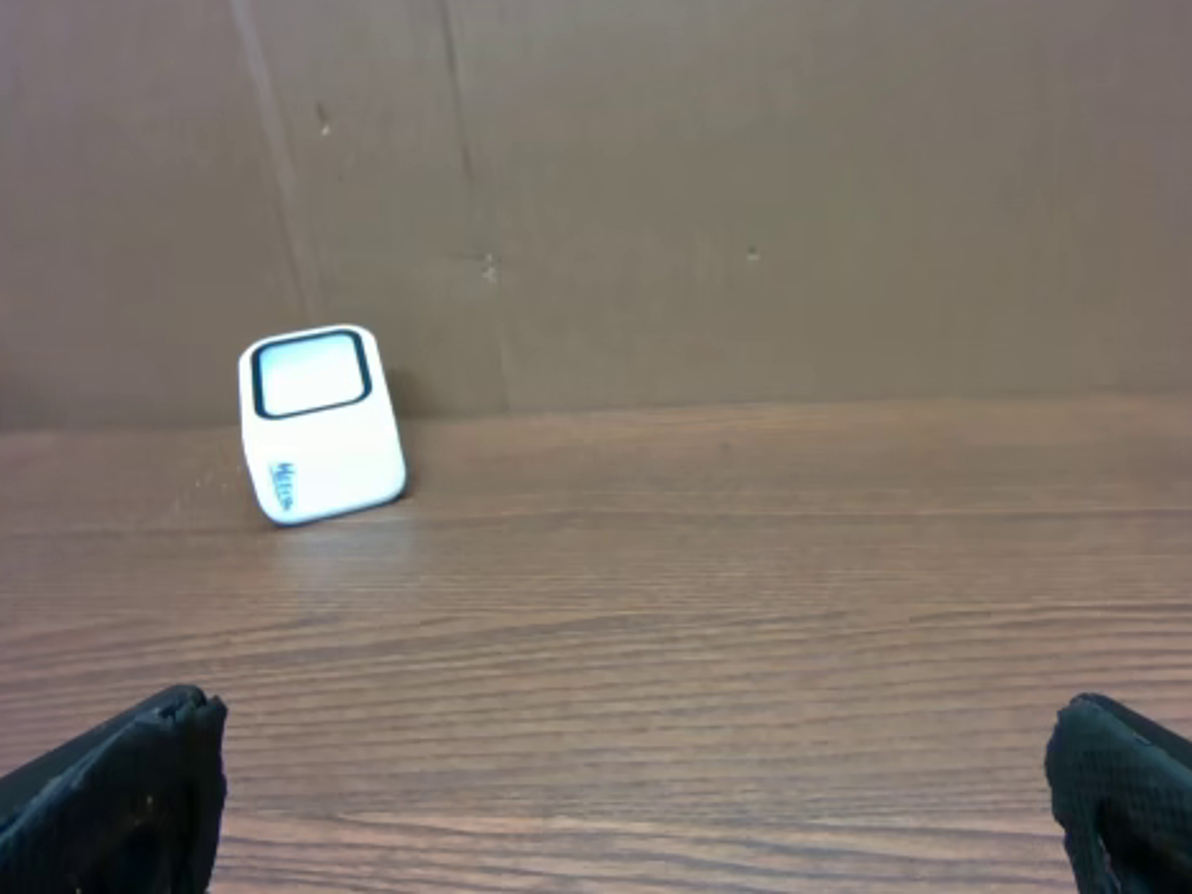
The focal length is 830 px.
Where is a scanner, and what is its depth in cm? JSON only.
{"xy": [322, 424], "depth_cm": 50.8}
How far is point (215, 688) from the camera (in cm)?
38.5
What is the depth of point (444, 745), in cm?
34.4
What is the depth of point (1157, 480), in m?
0.492
